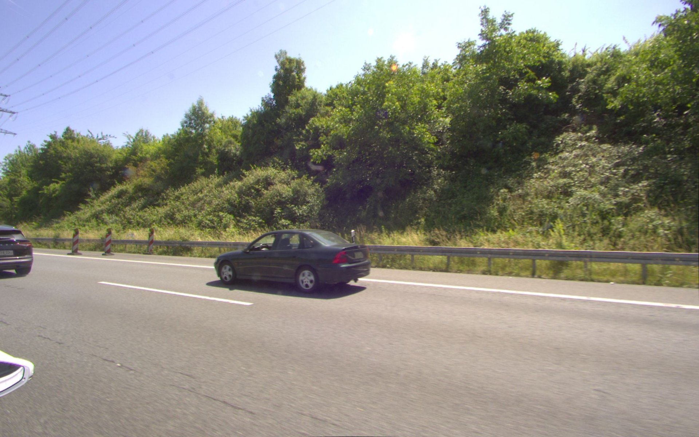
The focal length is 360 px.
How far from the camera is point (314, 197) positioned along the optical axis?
21.3 metres

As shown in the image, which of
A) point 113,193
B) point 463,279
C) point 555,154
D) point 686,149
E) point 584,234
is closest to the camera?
point 463,279

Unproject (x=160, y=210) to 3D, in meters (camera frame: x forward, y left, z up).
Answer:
(30.05, 15.95, 1.19)

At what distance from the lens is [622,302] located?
7.12m

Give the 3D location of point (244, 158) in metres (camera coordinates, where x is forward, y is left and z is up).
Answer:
(31.21, 9.20, 5.61)

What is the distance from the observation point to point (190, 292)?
26.9 feet

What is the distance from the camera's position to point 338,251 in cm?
783

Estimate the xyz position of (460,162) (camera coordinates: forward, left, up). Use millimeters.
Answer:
(20469, -6331, 3467)

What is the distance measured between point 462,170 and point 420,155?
8.10ft

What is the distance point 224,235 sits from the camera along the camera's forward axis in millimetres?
20866

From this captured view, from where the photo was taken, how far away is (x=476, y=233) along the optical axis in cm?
1473

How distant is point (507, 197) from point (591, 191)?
3.05m

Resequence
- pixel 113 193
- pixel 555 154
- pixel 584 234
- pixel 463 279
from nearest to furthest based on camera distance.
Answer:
pixel 463 279, pixel 584 234, pixel 555 154, pixel 113 193

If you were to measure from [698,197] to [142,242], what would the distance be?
2701cm

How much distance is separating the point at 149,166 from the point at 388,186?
1052 inches

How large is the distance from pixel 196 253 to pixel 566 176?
1825cm

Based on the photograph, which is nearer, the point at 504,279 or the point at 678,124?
the point at 504,279

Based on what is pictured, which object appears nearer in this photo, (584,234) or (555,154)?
(584,234)

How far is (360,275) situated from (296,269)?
1510 millimetres

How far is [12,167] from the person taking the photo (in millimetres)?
60631

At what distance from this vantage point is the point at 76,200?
42.1 m

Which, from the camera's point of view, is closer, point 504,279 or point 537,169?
point 504,279

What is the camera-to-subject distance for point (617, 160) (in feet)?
49.0
